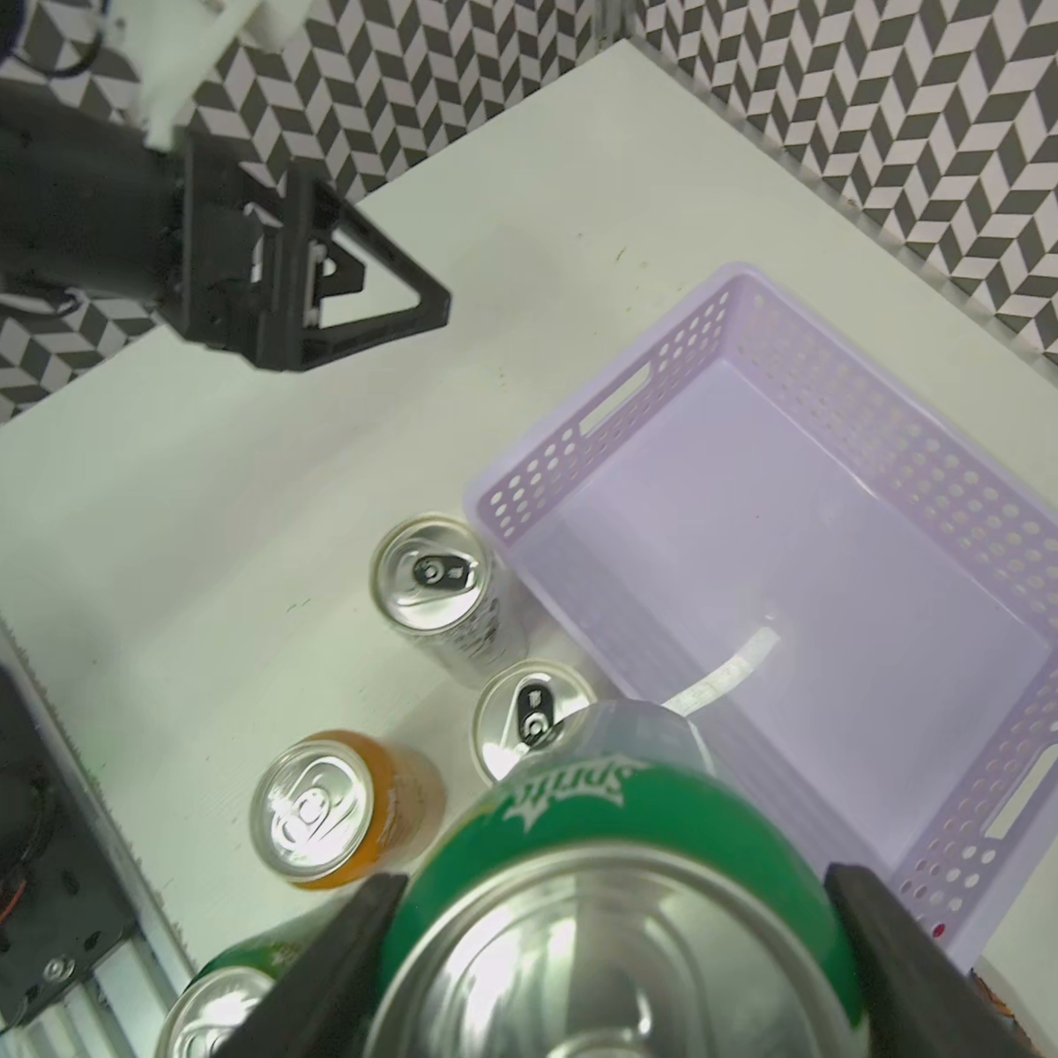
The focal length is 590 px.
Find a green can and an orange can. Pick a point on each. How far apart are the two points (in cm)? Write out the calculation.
Green can: at (616, 916), depth ≈ 6.9 cm
Orange can: at (346, 813), depth ≈ 25.6 cm
Difference across the image ≈ 12.2 cm
Depth difference = 25.6 - 6.9 = 18.7 cm
Distance = √(difference across the image² + depth difference²) = √(12.2² + 18.7²) = 22.3 cm
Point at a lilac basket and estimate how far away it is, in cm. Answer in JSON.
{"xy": [745, 490], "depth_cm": 43.0}
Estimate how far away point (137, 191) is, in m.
0.201
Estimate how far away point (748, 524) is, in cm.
42.1
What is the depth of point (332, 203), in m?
0.222
